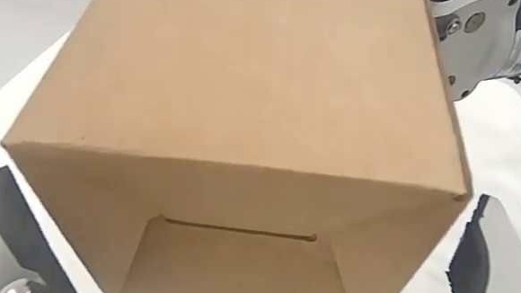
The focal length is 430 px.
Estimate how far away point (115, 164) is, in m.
0.08
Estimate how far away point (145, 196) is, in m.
0.09
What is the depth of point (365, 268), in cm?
9.9
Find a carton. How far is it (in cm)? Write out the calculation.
Location: (251, 85)
Endpoints: (26, 103), (466, 159)
Apparent size = sqrt((466 - 26)**2 + (159 - 103)**2) = 444 px
Physical size ~ 8.2 cm
Distance = focal length * physical size / apparent size = 430 * 8.2 / 444 = 7.9 cm
